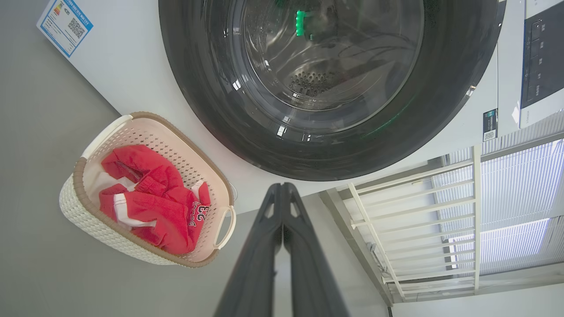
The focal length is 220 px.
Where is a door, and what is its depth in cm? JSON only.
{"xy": [458, 75], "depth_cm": 29.9}
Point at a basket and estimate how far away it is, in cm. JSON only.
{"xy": [83, 211], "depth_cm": 28.5}
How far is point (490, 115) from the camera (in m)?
0.36
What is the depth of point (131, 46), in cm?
36.8
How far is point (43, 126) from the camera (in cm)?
35.1
